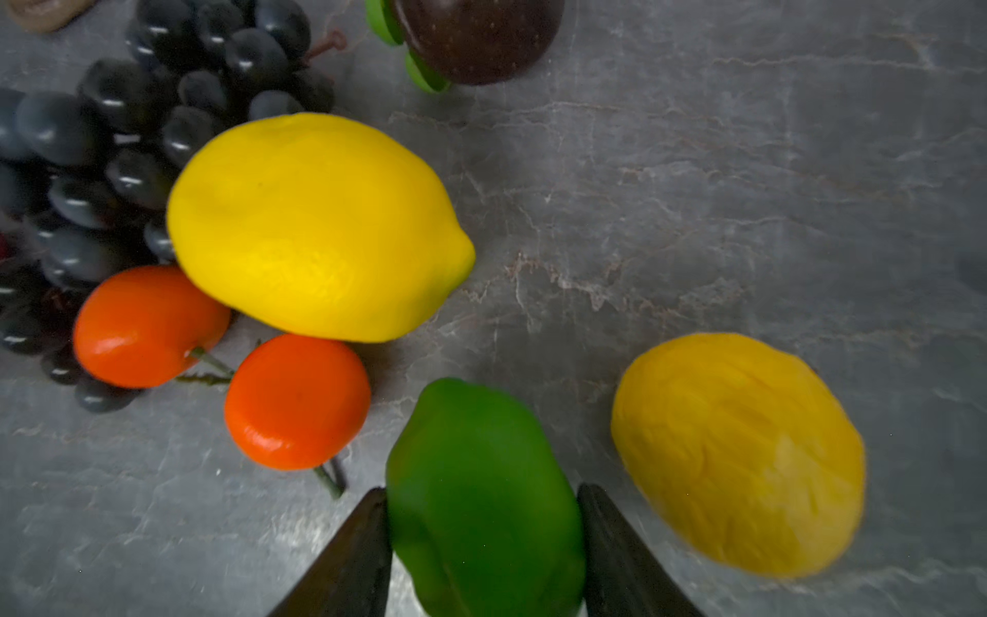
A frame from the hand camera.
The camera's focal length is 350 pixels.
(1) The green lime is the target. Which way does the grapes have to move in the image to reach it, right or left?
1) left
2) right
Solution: 2
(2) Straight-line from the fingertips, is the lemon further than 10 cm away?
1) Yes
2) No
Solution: 2
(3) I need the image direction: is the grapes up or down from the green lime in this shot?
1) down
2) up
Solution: 2
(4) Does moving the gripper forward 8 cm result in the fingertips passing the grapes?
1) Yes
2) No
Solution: 1
